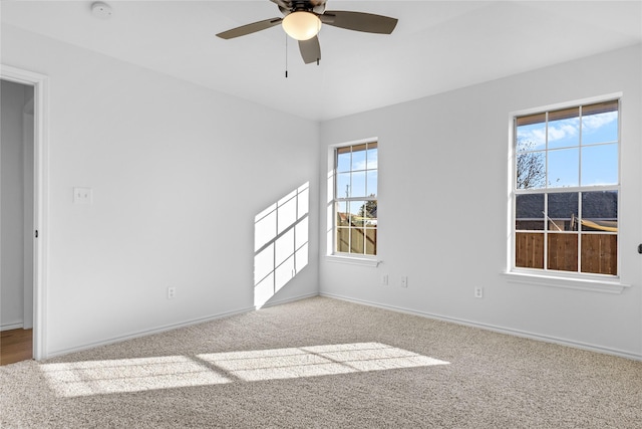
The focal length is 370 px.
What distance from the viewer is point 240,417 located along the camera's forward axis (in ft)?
6.65

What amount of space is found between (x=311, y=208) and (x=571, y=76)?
318 centimetres

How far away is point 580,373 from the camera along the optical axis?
264 cm

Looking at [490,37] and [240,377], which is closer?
[240,377]

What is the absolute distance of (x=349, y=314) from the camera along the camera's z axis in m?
4.19

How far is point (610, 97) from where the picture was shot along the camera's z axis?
3102 mm

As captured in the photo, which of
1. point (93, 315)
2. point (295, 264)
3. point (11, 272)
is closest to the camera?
point (93, 315)

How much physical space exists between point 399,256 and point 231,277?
6.42ft

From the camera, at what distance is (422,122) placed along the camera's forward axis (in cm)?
415

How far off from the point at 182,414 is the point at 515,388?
2.06m

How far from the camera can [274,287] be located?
15.1 ft

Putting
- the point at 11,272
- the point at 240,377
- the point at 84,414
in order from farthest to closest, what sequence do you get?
the point at 11,272 > the point at 240,377 > the point at 84,414

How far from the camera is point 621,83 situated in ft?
9.82

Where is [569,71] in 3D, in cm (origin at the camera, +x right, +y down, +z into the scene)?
(217, -124, 323)

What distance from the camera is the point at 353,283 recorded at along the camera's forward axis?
4824 millimetres

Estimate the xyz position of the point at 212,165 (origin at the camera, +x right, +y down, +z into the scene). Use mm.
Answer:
(-1155, -521, 3926)

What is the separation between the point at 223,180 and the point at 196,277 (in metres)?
1.07

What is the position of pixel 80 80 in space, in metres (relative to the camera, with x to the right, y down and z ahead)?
(-1.94, -1.08, 2.99)

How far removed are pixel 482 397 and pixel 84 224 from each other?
3.18m

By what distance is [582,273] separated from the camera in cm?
325

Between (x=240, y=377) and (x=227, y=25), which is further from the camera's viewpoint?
(x=227, y=25)

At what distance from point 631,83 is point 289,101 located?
3269mm
